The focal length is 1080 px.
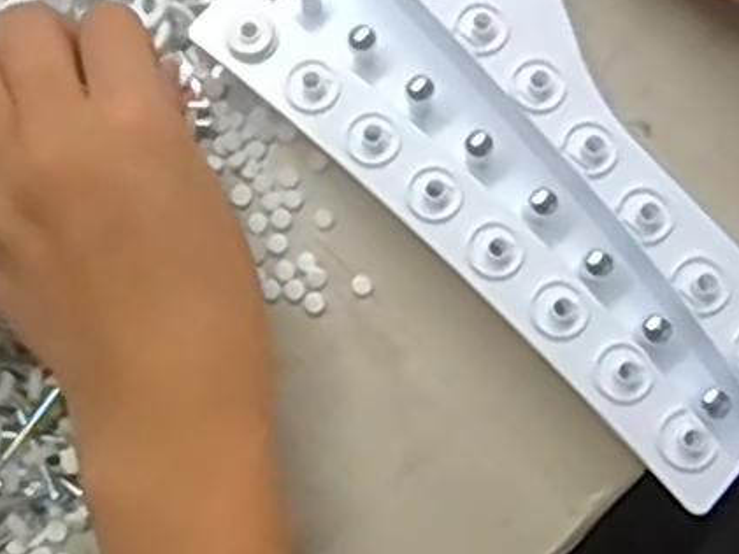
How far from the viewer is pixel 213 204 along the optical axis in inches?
12.85

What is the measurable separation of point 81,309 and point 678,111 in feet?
0.75

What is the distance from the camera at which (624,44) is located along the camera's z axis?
0.40m

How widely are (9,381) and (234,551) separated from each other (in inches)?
4.07

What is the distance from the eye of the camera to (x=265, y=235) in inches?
15.25

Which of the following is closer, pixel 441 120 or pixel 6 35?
pixel 6 35

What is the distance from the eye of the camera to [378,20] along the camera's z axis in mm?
388

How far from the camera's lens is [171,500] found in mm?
309

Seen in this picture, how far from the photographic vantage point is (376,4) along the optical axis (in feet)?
1.27

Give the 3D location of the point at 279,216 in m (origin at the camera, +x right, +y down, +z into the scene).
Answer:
(-0.032, -0.022, 0.388)

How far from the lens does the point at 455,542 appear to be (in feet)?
1.25

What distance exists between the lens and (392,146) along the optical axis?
358 mm

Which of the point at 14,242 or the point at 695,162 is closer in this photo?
the point at 14,242

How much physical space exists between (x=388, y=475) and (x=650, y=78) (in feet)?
0.57

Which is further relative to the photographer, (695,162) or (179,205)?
(695,162)

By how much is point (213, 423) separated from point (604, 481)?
0.14 m

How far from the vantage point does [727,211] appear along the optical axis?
39.8 cm

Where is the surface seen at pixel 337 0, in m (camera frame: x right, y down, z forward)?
(-0.012, -0.103, 0.390)

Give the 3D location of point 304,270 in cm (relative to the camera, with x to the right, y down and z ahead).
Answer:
(-2.3, -0.3, 38.4)

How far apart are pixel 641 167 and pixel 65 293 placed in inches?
7.40
